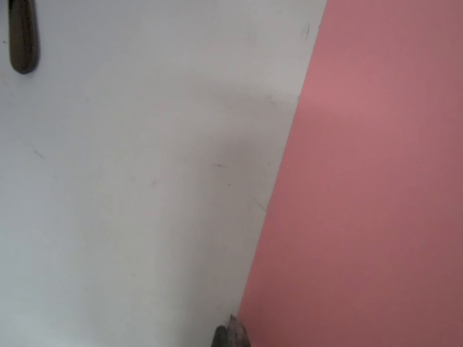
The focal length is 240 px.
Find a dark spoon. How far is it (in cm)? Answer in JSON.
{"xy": [20, 1], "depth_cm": 8.8}
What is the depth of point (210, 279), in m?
0.09
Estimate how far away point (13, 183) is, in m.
0.09
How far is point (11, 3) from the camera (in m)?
0.09
